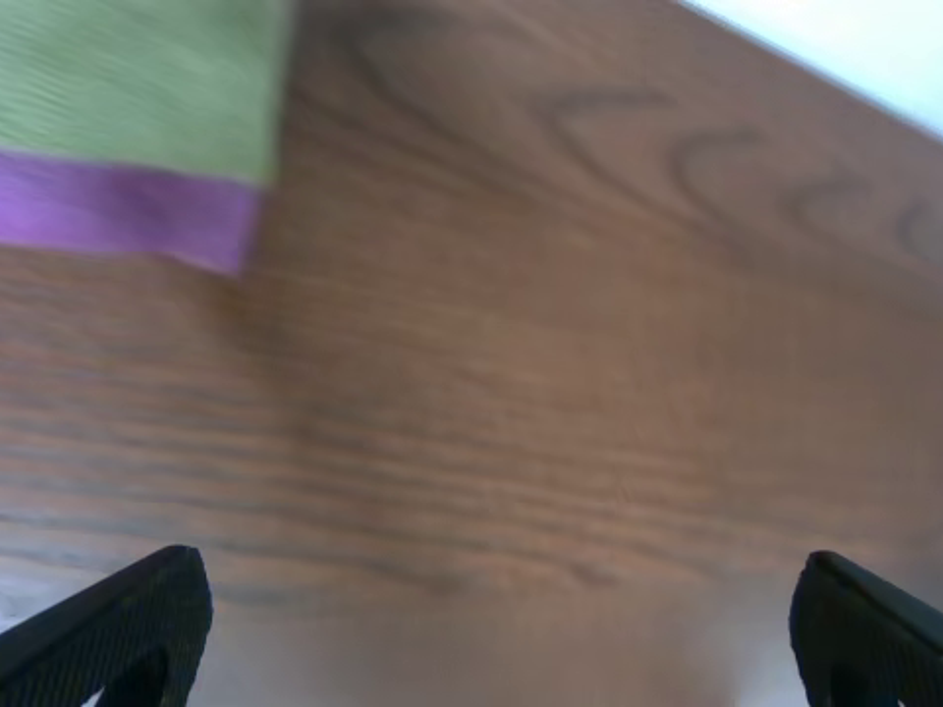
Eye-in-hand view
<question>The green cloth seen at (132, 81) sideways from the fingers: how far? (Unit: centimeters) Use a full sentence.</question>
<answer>The sideways correction needed to align the end effector with the green cloth seen at (132, 81) is 8.6 cm left.</answer>
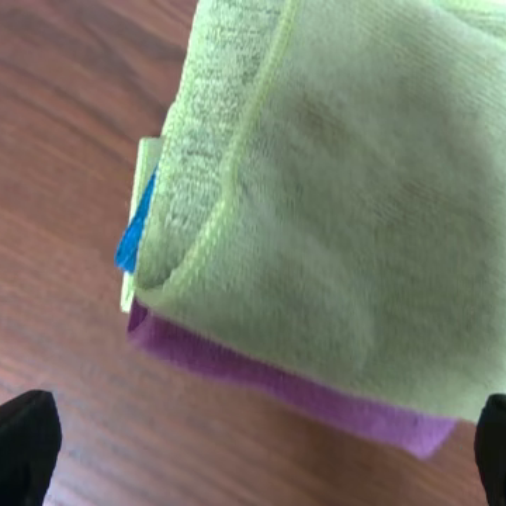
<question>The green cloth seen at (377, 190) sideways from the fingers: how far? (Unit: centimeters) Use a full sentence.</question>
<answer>The sideways correction needed to align the end effector with the green cloth seen at (377, 190) is 3.8 cm right.</answer>
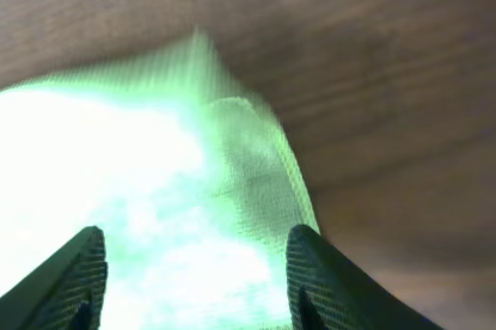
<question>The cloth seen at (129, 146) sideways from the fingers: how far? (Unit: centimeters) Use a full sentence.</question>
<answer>The sideways correction needed to align the end effector with the cloth seen at (129, 146) is 2.8 cm left.</answer>
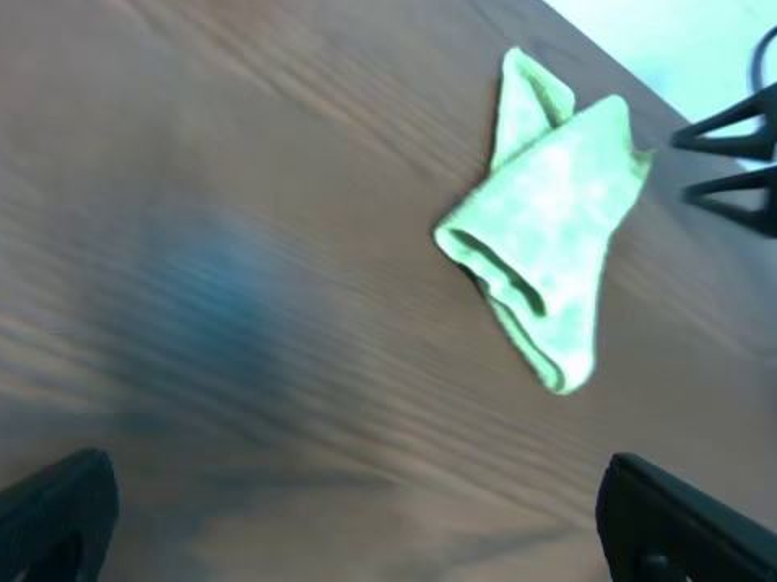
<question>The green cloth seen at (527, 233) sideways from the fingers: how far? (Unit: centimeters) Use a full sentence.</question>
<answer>The sideways correction needed to align the end effector with the green cloth seen at (527, 233) is 10.1 cm right.</answer>
